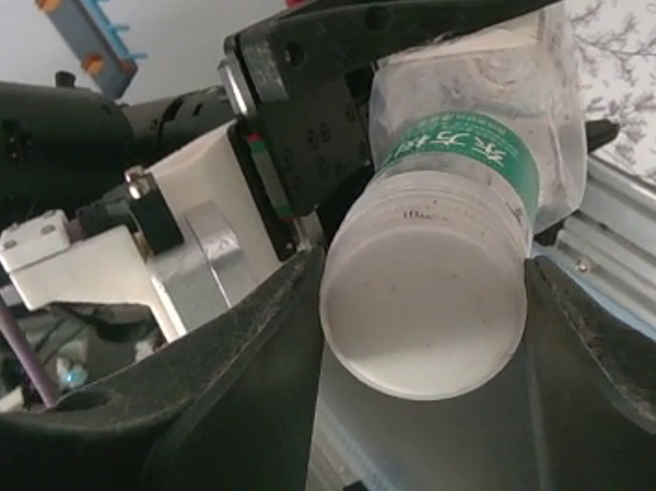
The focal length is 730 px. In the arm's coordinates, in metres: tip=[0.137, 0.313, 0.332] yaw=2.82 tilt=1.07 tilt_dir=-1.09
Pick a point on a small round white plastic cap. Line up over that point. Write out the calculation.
Small round white plastic cap: pixel (423, 276)
Spot straight below the gripper: (421, 264)
Offset right in the picture ≈ 0.014 m
Offset up in the picture ≈ 0.005 m
Picture right, in the arm's axes = (cos(yaw), sin(yaw)) = (cos(2.82), sin(2.82)) = (-0.949, 0.316)
Picture up, in the arm's axes = (-sin(yaw), cos(yaw)) = (-0.316, -0.949)
Move = offset right · picture right + offset up · picture up = 0.014 · (-0.949, 0.316) + 0.005 · (-0.316, -0.949) = (-0.015, 0.000) m
Goal = tip + move = (0.137, 0.313) + (-0.015, 0.000) = (0.122, 0.313) m
Length of the move = √((-0.015)² + 0.000²) = 0.015 m
Already lined up (within 0.02 m)? 0.015 < 0.02, so yes
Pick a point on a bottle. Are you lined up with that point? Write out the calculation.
Bottle: pixel (477, 136)
Spot straight below the gripper: (421, 264)
Offset right in the picture ≈ -0.014 m (as if seen from straight overhead; perspective puts the point's pixel right of the landing spot)
Offset up in the picture ≈ 0.023 m
Picture right, in the arm's axes = (cos(yaw), sin(yaw)) = (cos(2.82), sin(2.82)) = (-0.949, 0.316)
Picture up, in the arm's axes = (-sin(yaw), cos(yaw)) = (-0.316, -0.949)
Move = offset right · picture right + offset up · picture up = -0.014 · (-0.949, 0.316) + 0.023 · (-0.316, -0.949) = (0.006, -0.026) m
Goal = tip + move = (0.137, 0.313) + (0.006, -0.026) = (0.143, 0.287) m
Length of the move = √(0.006² + (-0.026)²) = 0.027 m
Lined up (within 0.02 m)? 0.027 ≥ 0.02, so no
